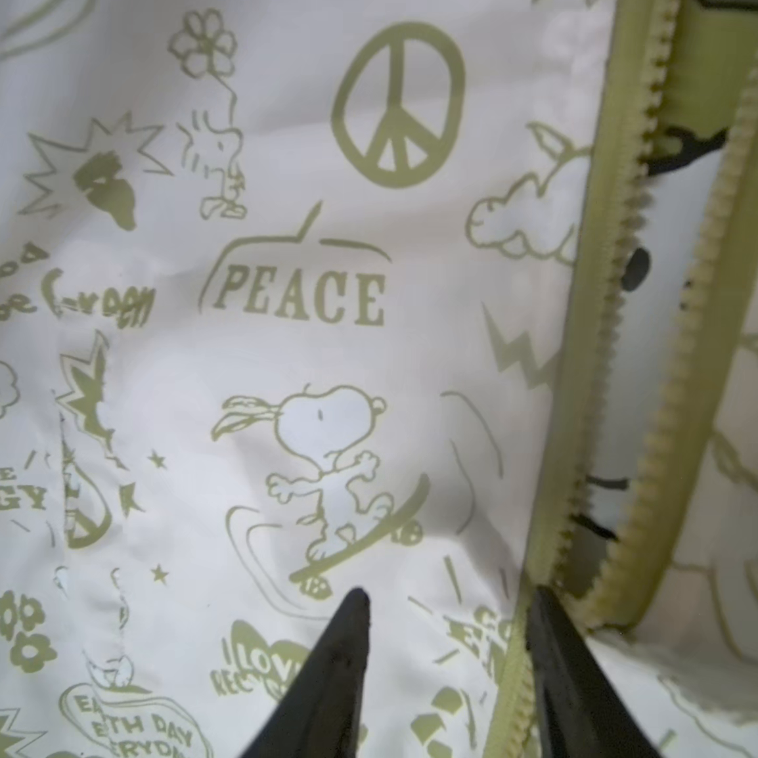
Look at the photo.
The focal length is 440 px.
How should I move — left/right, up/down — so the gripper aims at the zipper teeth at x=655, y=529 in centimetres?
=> Right by 4.2 cm / up by 1.9 cm.
